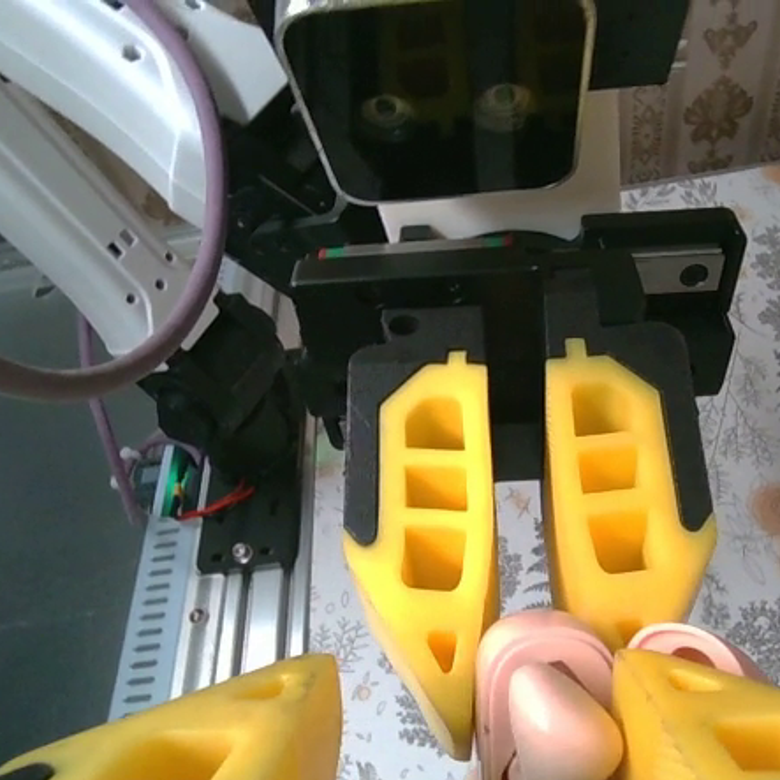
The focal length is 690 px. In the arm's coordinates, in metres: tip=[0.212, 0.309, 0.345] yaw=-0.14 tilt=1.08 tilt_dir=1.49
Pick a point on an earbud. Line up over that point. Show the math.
Earbud: pixel (559, 726)
Spot straight below the gripper: (479, 690)
Gap right in the picture: about 0.010 m
Gap up in the picture: about -0.007 m
Picture right, in the arm's axes = (cos(yaw), sin(yaw)) = (cos(-0.14), sin(-0.14)) = (0.990, -0.140)
Picture up, in the arm's axes = (-sin(yaw), cos(yaw)) = (0.140, 0.990)
Move = gap right * picture right + gap up * picture up = 0.010 * (0.990, -0.140) + (-0.007) * (0.140, 0.990) = (0.009, -0.008) m
Goal = tip + move = (0.212, 0.309) + (0.009, -0.008) = (0.221, 0.301) m
Distance to move = sqrt(0.009^2 + (-0.008)^2) = 0.012 m
Lined up before the move (within 0.02 m)? 0.012 < 0.02, so yes
